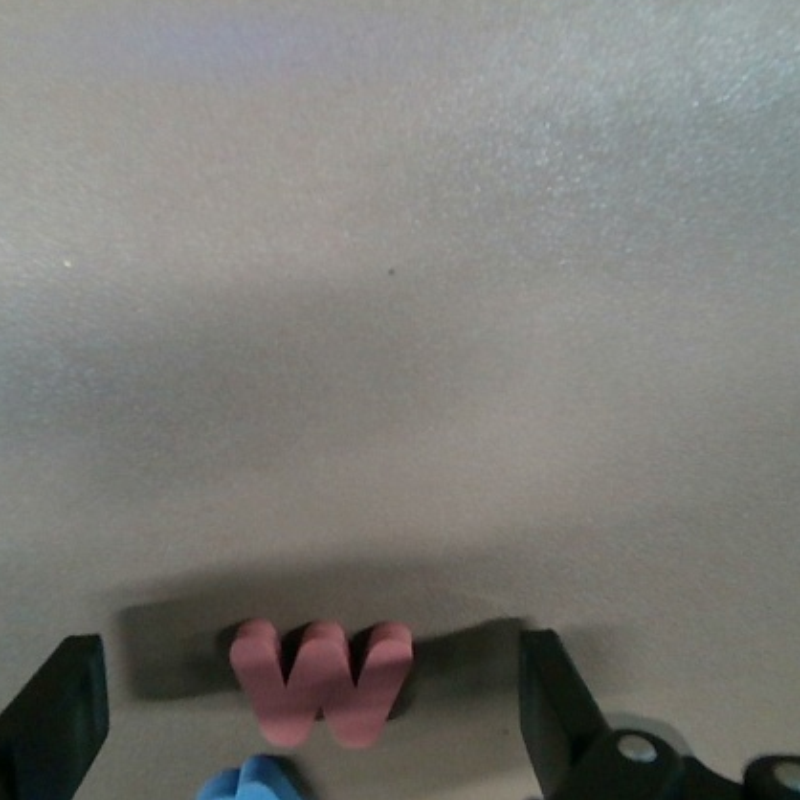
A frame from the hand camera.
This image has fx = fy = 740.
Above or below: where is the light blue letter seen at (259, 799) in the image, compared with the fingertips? Below
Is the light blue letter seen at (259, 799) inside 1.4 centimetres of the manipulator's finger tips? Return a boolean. False
